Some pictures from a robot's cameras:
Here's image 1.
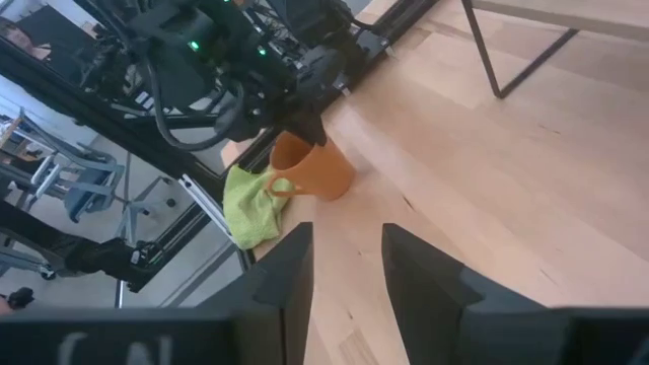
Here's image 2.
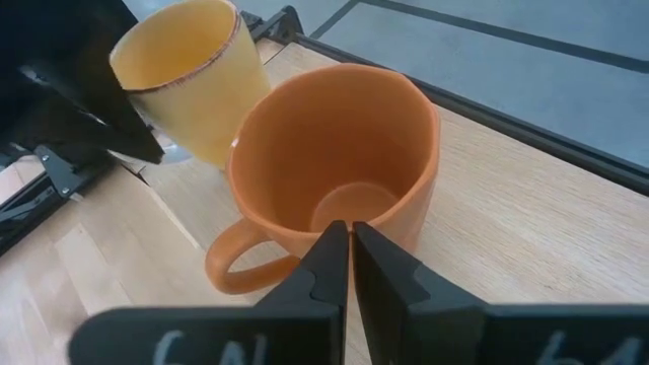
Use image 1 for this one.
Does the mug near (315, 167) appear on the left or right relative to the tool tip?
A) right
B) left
B) left
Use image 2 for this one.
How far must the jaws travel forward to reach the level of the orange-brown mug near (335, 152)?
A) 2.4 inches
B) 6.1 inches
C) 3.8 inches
C) 3.8 inches
